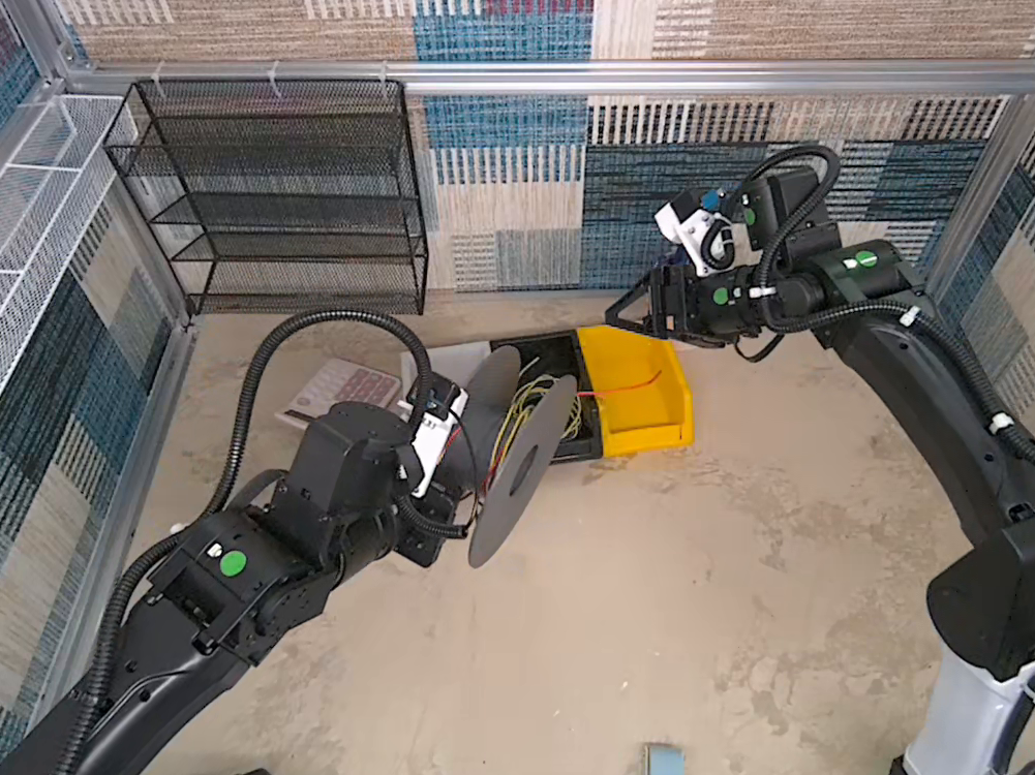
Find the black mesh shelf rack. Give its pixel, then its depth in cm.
(274, 187), 112.2 cm
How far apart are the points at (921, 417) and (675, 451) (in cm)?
50.8
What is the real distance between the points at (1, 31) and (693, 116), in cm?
82.9
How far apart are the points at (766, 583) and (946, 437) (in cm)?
45.2
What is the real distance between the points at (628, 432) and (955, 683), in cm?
51.2
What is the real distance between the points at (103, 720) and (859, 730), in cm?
73.3
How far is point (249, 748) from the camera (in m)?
0.815
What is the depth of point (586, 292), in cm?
127.4
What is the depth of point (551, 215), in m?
1.172
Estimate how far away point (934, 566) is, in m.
0.940
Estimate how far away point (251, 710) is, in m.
0.837
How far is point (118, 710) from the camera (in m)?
0.418
